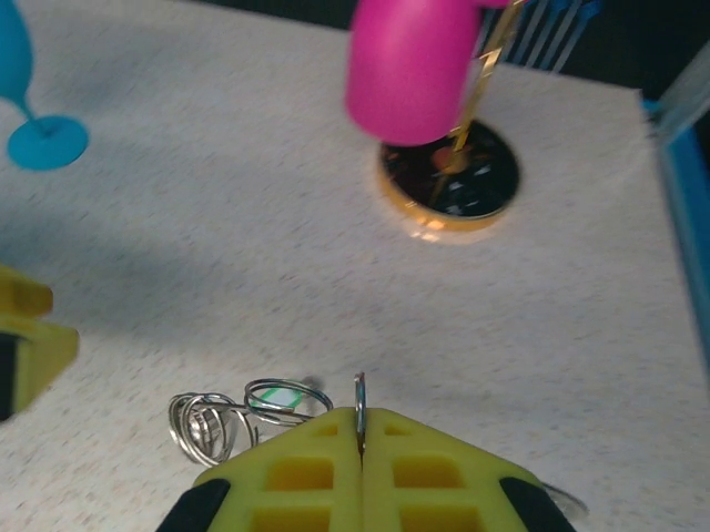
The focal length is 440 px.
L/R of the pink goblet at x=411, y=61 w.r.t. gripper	Right
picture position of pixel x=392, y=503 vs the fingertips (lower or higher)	Lower
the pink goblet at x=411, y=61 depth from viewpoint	247 mm
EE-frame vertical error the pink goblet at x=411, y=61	Up by 70 mm
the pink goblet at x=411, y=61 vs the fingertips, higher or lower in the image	Higher
